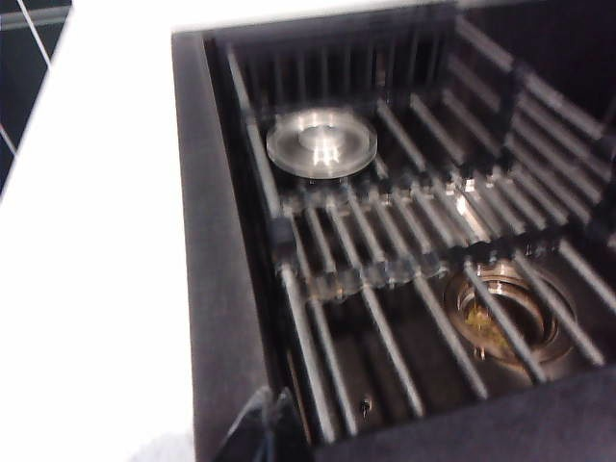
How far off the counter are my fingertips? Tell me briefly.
The tips are 1.6 inches up.
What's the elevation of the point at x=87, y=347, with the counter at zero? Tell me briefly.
Its height is 0.0 inches.
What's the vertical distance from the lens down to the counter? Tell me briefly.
The camera is at 5.3 inches.
